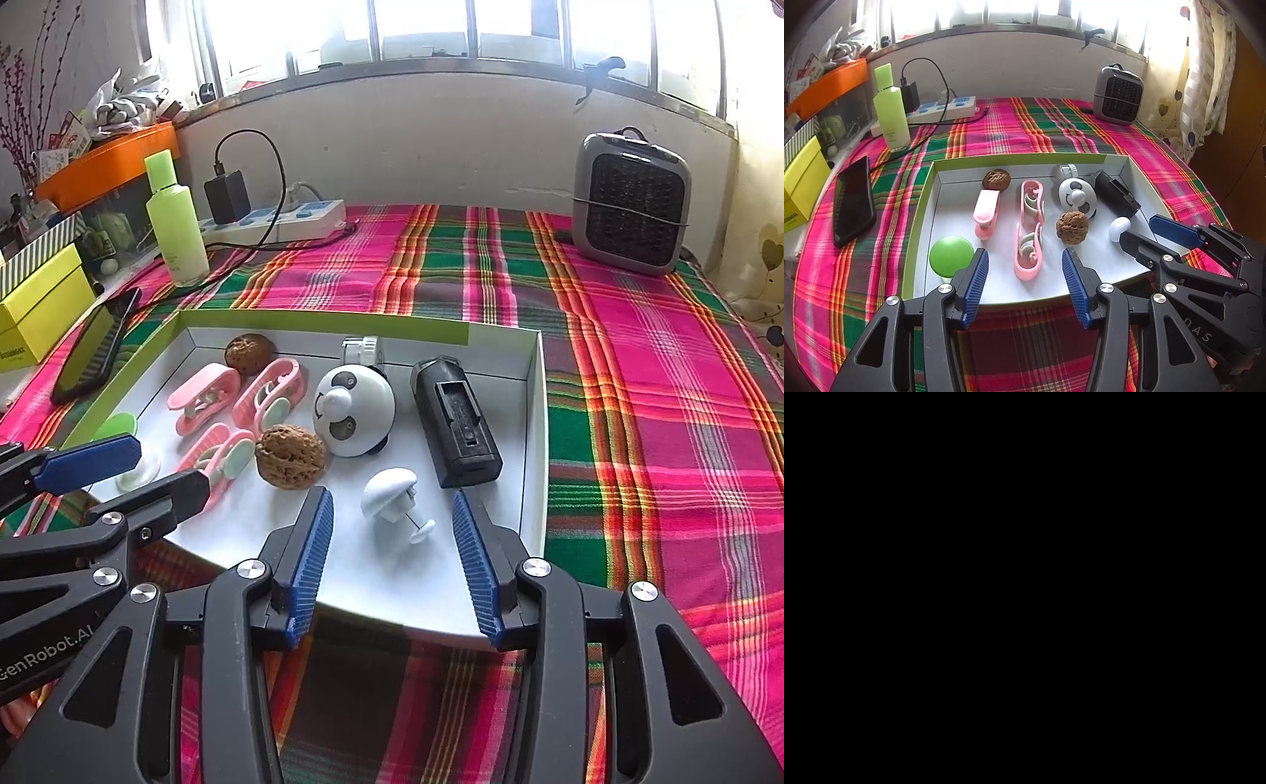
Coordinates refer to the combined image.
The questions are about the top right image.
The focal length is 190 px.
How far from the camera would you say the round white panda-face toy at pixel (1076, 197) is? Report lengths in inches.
That's 6.7 in.
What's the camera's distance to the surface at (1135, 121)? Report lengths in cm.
It's roughly 41.4 cm from the lens.
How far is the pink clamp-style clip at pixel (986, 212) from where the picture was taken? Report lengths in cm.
Depth: 15.2 cm.
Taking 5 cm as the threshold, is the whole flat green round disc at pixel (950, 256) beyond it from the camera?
Yes
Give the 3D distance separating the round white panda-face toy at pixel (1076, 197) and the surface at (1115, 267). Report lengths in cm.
The distance is about 7.6 cm.
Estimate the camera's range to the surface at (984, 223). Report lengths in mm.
It's roughly 145 mm from the lens.
